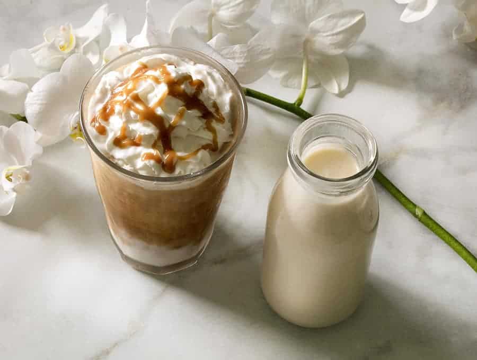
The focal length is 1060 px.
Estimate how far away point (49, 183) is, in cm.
66.3
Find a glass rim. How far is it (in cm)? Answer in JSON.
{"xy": [176, 177], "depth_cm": 53.8}
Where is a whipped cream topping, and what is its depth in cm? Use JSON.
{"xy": [161, 115], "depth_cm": 54.7}
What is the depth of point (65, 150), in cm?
67.8
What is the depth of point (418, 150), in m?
0.69
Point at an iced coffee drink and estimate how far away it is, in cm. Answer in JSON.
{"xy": [161, 151], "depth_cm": 54.6}
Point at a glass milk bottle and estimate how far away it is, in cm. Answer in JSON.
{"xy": [322, 223], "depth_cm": 54.3}
